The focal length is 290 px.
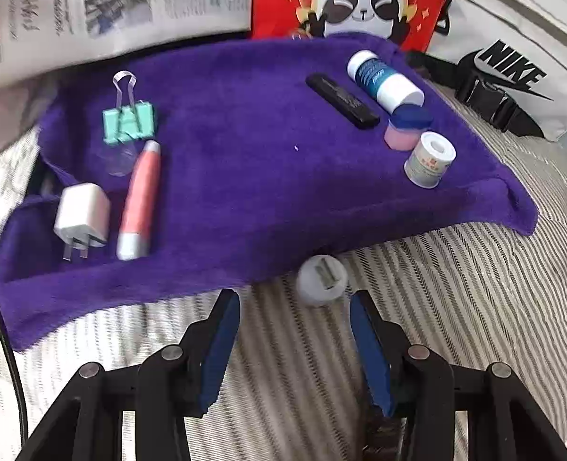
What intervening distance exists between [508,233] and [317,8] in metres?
0.271

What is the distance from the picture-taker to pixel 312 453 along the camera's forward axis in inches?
4.31

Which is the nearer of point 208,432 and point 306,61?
point 208,432

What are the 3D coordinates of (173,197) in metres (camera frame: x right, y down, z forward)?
(-0.069, -0.020, 0.172)

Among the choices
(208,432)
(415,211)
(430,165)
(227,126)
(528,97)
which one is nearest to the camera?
(208,432)

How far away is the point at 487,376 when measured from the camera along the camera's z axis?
6.2 cm

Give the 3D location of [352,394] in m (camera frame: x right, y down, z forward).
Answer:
(0.034, 0.083, 0.126)

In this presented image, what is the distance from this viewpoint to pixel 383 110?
0.778 feet

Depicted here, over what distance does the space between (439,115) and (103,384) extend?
27.7 cm

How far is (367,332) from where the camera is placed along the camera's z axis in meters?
0.092

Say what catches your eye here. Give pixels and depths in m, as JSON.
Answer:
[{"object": "striped quilt", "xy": [464, 297], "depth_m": 0.157}, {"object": "mint binder clip", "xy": [128, 123], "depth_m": 0.190}, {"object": "tape roll", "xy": [429, 160], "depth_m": 0.174}, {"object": "flat black bar", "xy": [342, 101], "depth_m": 0.221}, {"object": "blue-and-white bottle", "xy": [384, 82], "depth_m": 0.215}, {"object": "plush purple towel", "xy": [228, 160], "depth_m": 0.190}]

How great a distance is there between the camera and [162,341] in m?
0.133

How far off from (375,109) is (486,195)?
5.05 inches

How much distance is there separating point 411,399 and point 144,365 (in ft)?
0.242

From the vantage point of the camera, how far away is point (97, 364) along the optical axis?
7.0 cm

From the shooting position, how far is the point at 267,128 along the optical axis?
0.690ft

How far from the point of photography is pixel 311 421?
11.8 cm

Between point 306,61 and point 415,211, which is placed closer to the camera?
point 415,211
